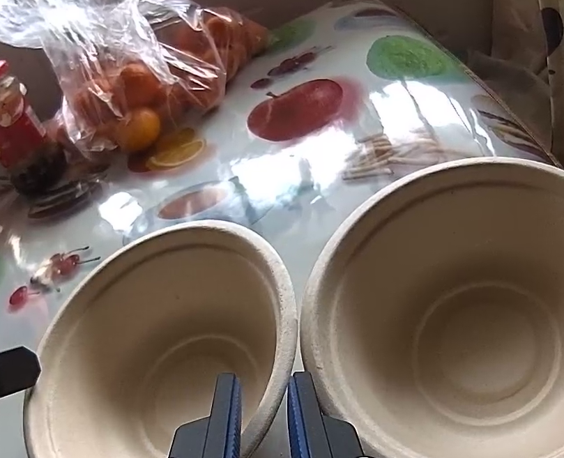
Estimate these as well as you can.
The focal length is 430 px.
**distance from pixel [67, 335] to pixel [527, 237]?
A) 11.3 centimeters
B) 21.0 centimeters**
B) 21.0 centimeters

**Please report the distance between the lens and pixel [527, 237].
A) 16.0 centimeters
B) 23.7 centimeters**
A) 16.0 centimeters

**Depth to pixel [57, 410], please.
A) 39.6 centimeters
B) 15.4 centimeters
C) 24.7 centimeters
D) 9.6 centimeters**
B) 15.4 centimeters

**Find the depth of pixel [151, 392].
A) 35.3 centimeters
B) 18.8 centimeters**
B) 18.8 centimeters

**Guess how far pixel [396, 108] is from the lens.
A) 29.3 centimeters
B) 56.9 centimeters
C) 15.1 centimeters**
A) 29.3 centimeters

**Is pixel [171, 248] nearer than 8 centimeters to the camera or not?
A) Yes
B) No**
B) No

